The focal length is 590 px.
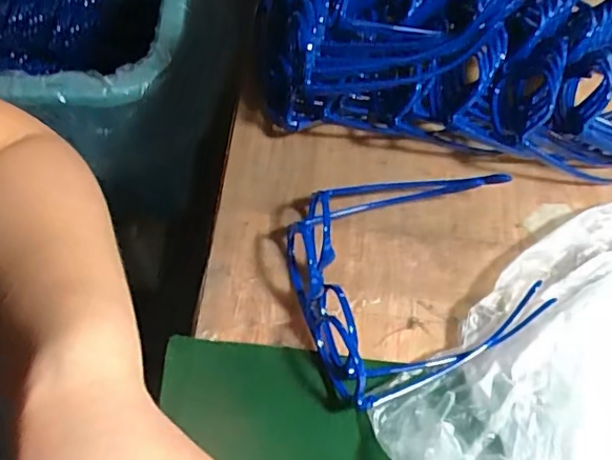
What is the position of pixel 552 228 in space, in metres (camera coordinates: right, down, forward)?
(0.167, -0.001, 0.395)

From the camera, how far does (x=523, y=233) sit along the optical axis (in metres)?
0.405

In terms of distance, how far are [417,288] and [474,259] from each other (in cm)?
4.5

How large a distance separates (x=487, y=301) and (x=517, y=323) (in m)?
0.022

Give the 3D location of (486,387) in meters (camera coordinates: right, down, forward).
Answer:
(0.101, 0.089, 0.332)

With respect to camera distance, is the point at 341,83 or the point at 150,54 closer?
the point at 341,83

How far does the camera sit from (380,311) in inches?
14.79

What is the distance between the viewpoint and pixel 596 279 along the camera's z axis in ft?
1.149

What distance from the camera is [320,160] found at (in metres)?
0.425

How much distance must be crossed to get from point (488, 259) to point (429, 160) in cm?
8.6

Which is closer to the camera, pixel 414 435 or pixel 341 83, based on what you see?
pixel 414 435

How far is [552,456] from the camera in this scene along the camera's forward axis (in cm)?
30.7

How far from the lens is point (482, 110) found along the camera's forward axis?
1.341ft

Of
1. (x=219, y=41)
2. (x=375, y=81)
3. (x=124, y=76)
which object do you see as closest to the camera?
(x=375, y=81)

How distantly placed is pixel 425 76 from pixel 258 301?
180 mm

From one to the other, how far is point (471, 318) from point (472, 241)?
6.1 cm

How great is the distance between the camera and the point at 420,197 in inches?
16.09

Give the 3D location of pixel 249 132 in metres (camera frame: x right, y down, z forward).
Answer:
(-0.041, -0.072, 0.432)

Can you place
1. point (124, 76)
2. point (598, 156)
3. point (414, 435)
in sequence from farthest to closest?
point (124, 76)
point (598, 156)
point (414, 435)

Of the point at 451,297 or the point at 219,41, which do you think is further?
the point at 219,41

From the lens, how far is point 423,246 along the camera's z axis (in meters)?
0.398

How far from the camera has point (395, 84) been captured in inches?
14.93

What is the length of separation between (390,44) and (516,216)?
0.147m
